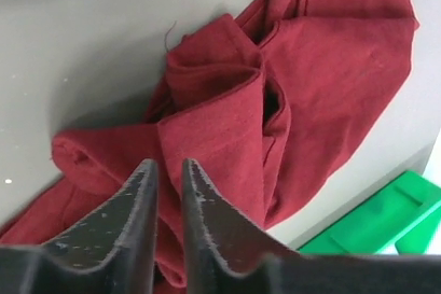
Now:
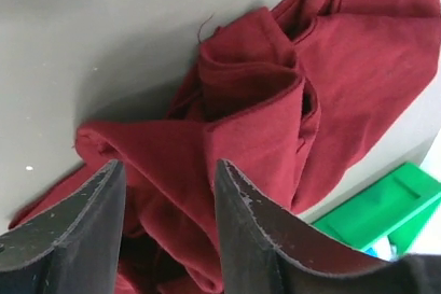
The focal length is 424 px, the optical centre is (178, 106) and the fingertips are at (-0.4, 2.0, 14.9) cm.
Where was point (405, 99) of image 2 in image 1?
[383, 99]
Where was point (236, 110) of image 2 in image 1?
[192, 104]
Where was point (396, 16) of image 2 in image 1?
[365, 18]
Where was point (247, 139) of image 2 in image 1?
[203, 131]
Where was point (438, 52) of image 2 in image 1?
[409, 50]
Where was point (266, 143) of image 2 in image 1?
[224, 136]
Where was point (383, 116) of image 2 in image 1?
[363, 117]
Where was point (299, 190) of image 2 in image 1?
[280, 192]
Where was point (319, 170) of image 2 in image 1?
[301, 174]
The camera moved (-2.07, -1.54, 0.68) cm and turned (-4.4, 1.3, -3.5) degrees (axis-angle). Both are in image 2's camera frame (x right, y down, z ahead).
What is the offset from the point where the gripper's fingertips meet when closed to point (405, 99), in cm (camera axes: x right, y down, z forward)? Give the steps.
Match in image 1: (383, 99)
Lens distortion: small
Without the rotation = (383, 99) rotated by (4.4, -1.3, 3.5) degrees = (373, 79)
Disparity in x = 373 − 405 = -32 px
Pixels from centre = 373 − 178 = 195 px
Depth = (focal length × move right − pixels from centre × move ahead) / disparity = (424 × (-2.07) − 195 × 0.68) / (-32) = (-877.68 − 132.6) / (-32) = -1010.28 / (-32) = 31.6 cm
Right of the camera ≈ 17.1 cm
Down from the camera ≈ -0.5 cm
From the fingertips = (right, down, depth) − fingertips = (17.1, -0.5, 31.6) − (-0.4, 2.0, 14.9) = (17.5, -2.5, 16.7) cm
Between the fingers? no
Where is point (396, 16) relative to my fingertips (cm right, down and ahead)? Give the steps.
Match in image 1: (365, 18)
Lens distortion: small
Without the rotation = (365, 18) rotated by (4.4, -1.3, 3.5) degrees = (363, -4)
Disparity in x = 363 − 396 = -33 px
Pixels from centre = 363 − 178 = 185 px
Depth = (focal length × move right − pixels from centre × move ahead) / disparity = (424 × (-2.07) − 185 × 0.68) / (-33) = (-877.68 − 125.8) / (-33) = -1003.48 / (-33) = 30.4 cm
Right of the camera = (x − centre x) × depth / focal length = (396 − 178) × 30.4 / 424 = 15.6 cm
Down from the camera = (y − centre y) × depth / focal length = (16 − 106) × 30.4 / 424 = -6.5 cm
From the fingertips = (right, down, depth) − fingertips = (15.6, -6.5, 30.4) − (-0.4, 2.0, 14.9) = (16.0, -8.5, 15.5) cm
Between the fingers? no
